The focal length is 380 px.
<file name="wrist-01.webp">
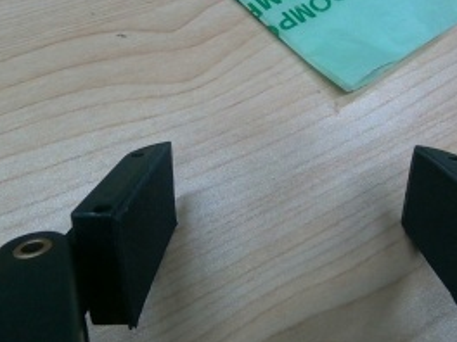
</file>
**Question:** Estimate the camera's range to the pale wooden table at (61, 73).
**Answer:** 134 mm

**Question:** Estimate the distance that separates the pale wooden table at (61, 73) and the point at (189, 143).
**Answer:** 55 mm

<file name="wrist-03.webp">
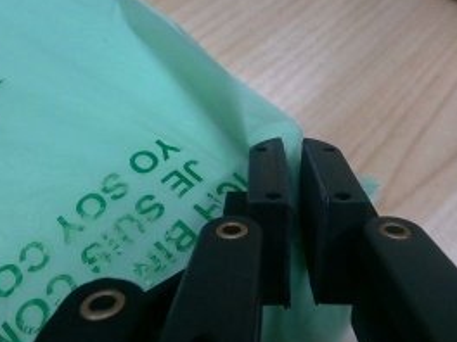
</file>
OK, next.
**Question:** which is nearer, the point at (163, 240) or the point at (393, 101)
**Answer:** The point at (163, 240)

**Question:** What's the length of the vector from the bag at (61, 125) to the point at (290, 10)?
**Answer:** 97 mm

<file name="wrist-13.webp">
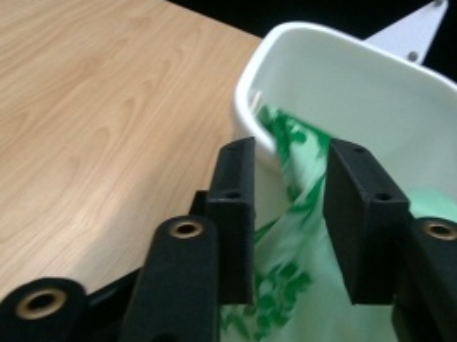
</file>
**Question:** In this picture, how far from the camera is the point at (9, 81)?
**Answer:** 354 mm

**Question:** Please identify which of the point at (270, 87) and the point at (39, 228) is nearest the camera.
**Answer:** The point at (270, 87)

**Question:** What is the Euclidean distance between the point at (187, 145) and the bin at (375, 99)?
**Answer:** 178 mm

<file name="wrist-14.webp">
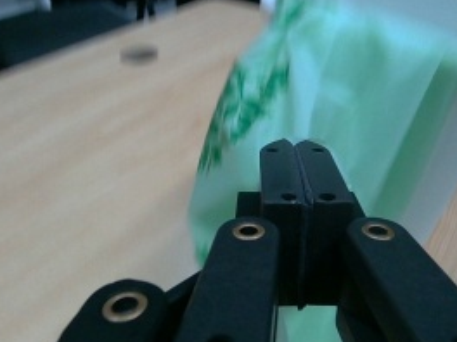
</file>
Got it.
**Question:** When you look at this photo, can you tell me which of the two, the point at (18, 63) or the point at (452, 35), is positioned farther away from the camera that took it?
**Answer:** The point at (18, 63)

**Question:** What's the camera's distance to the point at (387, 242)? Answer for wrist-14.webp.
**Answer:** 68 mm

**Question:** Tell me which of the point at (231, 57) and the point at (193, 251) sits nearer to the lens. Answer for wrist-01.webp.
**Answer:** The point at (193, 251)

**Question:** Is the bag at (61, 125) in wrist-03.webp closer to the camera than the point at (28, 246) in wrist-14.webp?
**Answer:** Yes

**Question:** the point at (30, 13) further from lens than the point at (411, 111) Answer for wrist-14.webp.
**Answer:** Yes

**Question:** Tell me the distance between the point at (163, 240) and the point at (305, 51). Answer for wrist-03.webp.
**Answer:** 89 mm

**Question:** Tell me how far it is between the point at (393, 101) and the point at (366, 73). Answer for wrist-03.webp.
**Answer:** 15 mm

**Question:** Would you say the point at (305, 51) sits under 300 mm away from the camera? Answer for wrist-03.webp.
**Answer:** Yes

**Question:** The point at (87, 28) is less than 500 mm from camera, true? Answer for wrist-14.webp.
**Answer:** No

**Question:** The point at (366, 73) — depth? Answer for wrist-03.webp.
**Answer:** 133 mm

